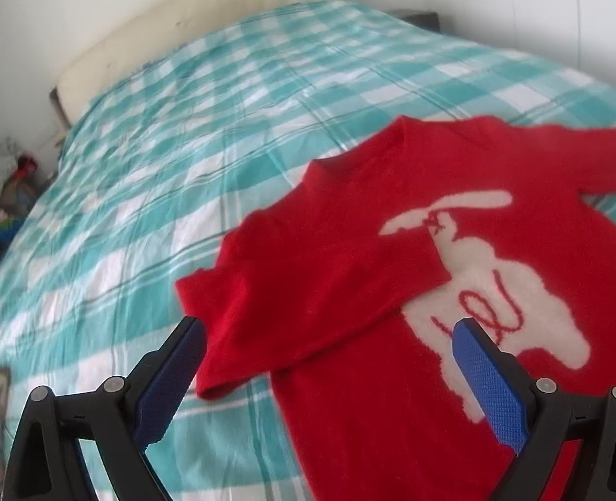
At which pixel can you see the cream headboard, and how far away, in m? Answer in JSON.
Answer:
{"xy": [193, 14], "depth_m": 1.053}

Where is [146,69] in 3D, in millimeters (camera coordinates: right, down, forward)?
(-756, -810, 1075)

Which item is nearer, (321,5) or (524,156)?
(524,156)

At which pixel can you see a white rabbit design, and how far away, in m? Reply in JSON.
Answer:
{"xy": [504, 296], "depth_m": 0.194}

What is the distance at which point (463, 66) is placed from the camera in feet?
1.505

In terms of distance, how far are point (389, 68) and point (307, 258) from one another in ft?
1.664

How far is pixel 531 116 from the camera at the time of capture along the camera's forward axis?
0.313 m

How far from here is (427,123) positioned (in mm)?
338

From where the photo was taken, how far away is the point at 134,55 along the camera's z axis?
1082 millimetres

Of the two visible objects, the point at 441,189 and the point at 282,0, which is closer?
the point at 441,189

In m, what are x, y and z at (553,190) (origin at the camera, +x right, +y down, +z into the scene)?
(0.243, -0.056, 0.226)

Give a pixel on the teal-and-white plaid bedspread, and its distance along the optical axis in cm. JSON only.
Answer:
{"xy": [158, 142], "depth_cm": 71.0}

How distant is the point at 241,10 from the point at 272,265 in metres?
1.436

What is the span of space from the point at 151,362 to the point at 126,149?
37.58 inches

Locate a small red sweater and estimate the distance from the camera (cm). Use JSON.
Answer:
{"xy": [381, 251], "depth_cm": 25.6}

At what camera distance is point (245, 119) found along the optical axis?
61.1 cm

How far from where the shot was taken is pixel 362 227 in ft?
0.933

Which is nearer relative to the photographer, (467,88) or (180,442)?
(180,442)

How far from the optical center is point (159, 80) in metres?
1.065

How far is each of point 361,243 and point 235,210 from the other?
0.173 meters

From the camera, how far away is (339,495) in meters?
0.147
